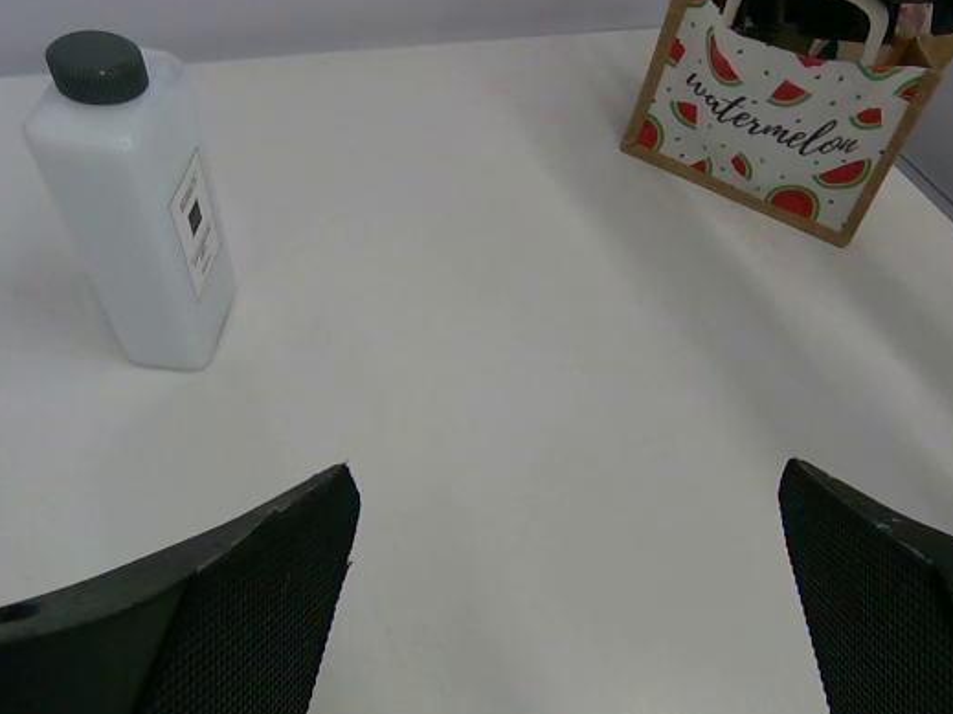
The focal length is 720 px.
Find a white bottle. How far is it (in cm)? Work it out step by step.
Location: (134, 206)
Opposite edges: (63, 218), (210, 184)
Span in the image = √((210 − 63)² + (218 − 184)²) = 151 px
True span ≈ 6.9 cm
Distance = focal length × true span ÷ span in the image = 720 × 6.9 ÷ 151 = 32.9 cm
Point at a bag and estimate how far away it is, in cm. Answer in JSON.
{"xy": [779, 122], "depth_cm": 54.4}
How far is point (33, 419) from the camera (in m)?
0.368
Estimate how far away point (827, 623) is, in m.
0.121
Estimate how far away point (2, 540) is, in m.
0.333
